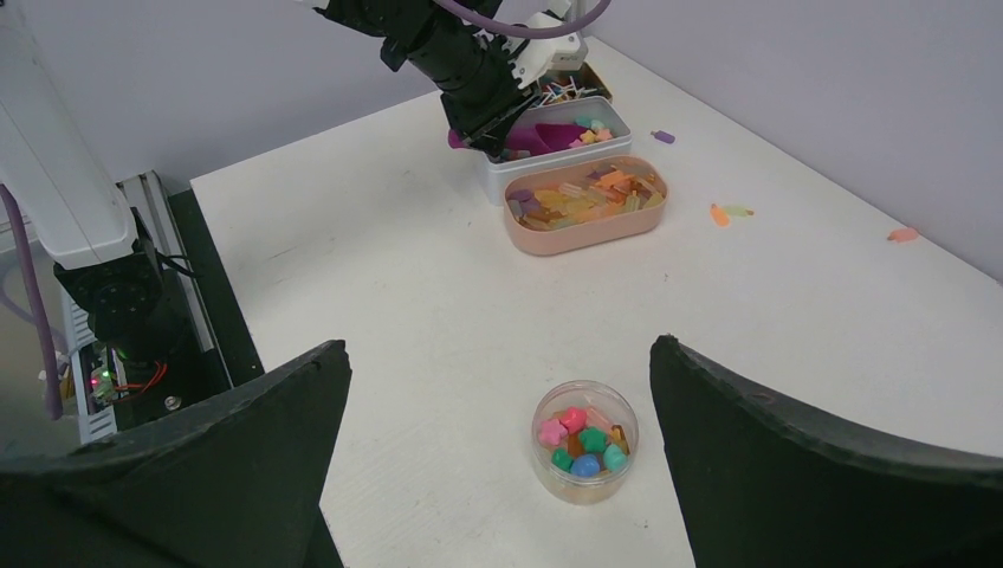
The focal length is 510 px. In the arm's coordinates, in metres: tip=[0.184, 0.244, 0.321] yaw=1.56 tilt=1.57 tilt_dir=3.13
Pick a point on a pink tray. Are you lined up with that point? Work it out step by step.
Pink tray: pixel (544, 243)
Going straight down, the gripper lands: below the picture
Error right in the picture ≈ 0.041 m
Error up in the picture ≈ 0.313 m
Picture right, in the arm's axes = (cos(yaw), sin(yaw)) = (cos(1.56), sin(1.56)) = (0.011, 1.000)
Picture up, in the arm's axes = (-sin(yaw), cos(yaw)) = (-1.000, 0.011)
Move = error right × picture right + error up × picture up = 0.041 × (0.011, 1.000) + 0.313 × (-1.000, 0.011) = (-0.313, 0.044) m
New position = tip + move = (0.184, 0.244) + (-0.313, 0.044) = (-0.129, 0.288) m
Length of the move = √((-0.313)² + 0.044²) = 0.316 m
Lined up (within 0.02 m)? 0.316 ≥ 0.02, so no
